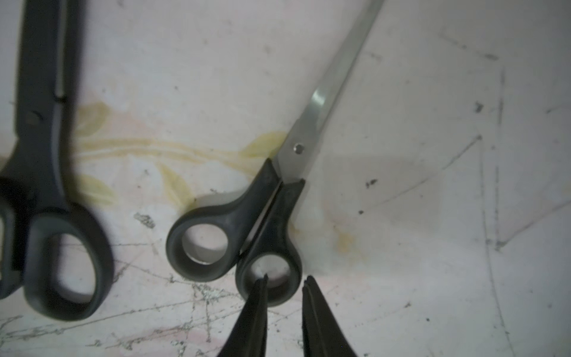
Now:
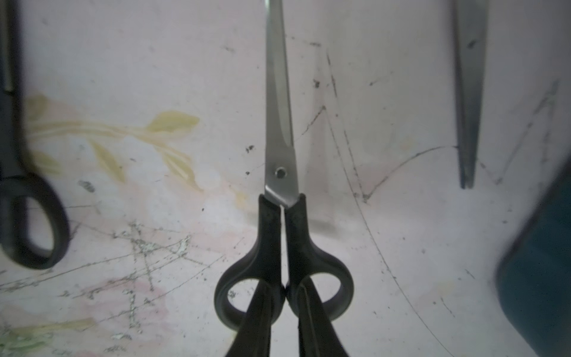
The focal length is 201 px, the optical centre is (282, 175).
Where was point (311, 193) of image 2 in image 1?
[436, 238]
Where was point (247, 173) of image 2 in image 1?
[360, 212]
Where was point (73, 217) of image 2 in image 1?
[120, 257]
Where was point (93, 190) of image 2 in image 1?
[152, 225]
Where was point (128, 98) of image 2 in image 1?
[222, 113]
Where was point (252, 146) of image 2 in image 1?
[374, 180]
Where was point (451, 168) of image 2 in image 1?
out of view
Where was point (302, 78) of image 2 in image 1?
[461, 99]
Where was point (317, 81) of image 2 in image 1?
[480, 104]
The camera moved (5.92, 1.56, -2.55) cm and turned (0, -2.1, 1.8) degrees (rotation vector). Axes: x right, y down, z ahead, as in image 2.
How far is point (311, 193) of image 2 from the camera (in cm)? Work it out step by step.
In image 1: (436, 238)
Lens distortion: small
Corrected for the turn = (436, 238) rotated by (0, 2.1, -1.8) degrees = (450, 235)
Parallax in x = 450 − 311 = 139 px
Pixels from centre = 450 − 282 = 168 px
Depth = (focal length × move right − pixels from centre × move ahead) / parallax = (201 × 5.92 − 168 × (-2.55)) / 139 = (1189.92 − (-428.4)) / 139 = 1618.32 / 139 = 11.6 cm
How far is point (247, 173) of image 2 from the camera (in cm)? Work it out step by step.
In image 1: (360, 212)
Lens distortion: small
Corrected for the turn = (360, 212) rotated by (0, 2.1, -1.8) degrees = (370, 210)
Parallax in x = 370 − 247 = 123 px
Pixels from centre = 370 − 282 = 88 px
Depth = (focal length × move right − pixels from centre × move ahead) / parallax = (201 × 5.92 − 88 × (-2.55)) / 123 = (1189.92 − (-224.4)) / 123 = 1414.32 / 123 = 11.5 cm
